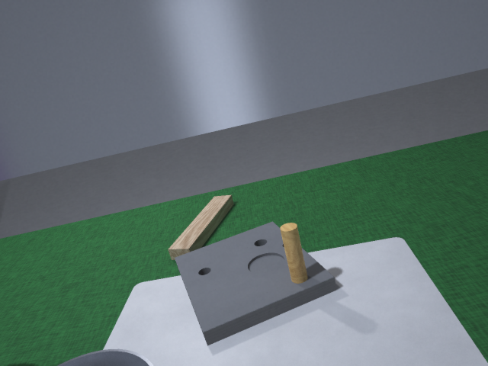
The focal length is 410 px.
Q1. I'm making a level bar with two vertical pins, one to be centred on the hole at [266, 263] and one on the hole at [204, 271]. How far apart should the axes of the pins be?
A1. about 7.7 centimeters

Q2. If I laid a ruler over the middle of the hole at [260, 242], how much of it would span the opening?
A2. about 1.7 centimeters

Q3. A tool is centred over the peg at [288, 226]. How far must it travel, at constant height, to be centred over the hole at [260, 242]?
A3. about 10.3 centimeters

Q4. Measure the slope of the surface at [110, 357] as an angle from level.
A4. about 81 degrees

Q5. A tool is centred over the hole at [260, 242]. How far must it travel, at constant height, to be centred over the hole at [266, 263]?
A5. about 5.2 centimeters

